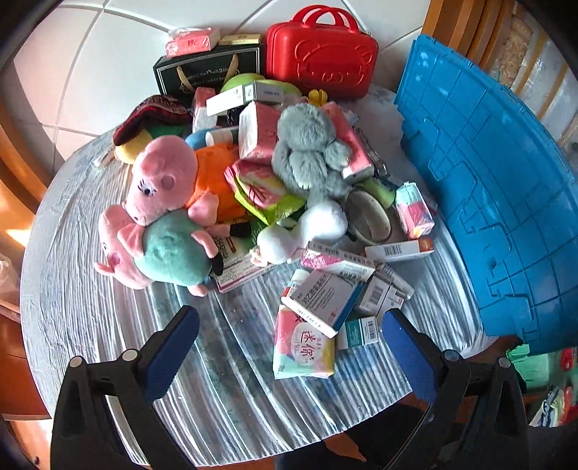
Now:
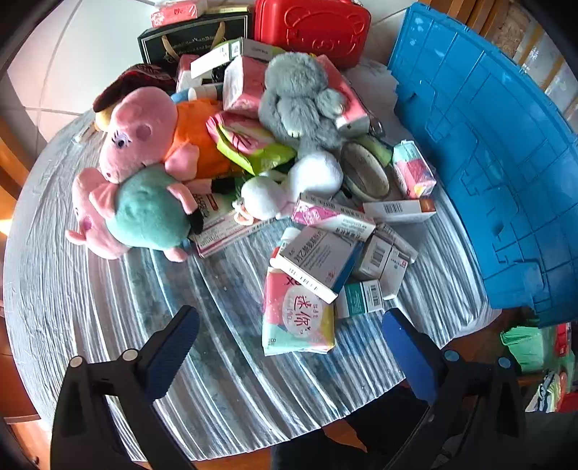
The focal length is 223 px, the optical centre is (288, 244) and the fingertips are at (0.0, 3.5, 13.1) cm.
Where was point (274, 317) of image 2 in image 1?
[284, 348]
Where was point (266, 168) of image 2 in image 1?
[279, 218]
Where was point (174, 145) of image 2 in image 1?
[196, 193]
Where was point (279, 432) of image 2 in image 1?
[283, 443]
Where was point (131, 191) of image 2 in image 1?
[158, 235]
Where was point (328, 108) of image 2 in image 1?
[335, 162]
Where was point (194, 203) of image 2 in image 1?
[216, 248]
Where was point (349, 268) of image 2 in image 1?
[349, 307]
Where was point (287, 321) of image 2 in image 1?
[295, 351]
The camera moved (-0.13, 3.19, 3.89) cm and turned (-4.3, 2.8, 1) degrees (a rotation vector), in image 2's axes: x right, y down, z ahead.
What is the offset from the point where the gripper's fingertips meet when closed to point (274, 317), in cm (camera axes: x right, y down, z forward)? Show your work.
In image 1: (284, 348)
Lens distortion: too large to triangulate
Estimated depth ~ 21.1 cm
Right of the camera ~ -1.4 cm
Down from the camera ~ 7.1 cm
From the fingertips = (right, down, depth) - fingertips = (-1.4, 7.1, 21.1) - (0.0, 3.5, 13.1) = (-1.4, 3.6, 8.0) cm
If I closed now, would that point be between the fingertips? no
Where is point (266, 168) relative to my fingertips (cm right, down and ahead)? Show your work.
In image 1: (279, 218)
Lens distortion: too large to triangulate
Estimated depth ~ 24.0 cm
Right of the camera ~ -2.5 cm
Down from the camera ~ -8.6 cm
From the fingertips = (right, down, depth) - fingertips = (-2.5, -8.6, 24.0) - (0.0, 3.5, 13.1) = (-2.5, -12.1, 10.9) cm
If I closed now, would that point be between the fingertips? no
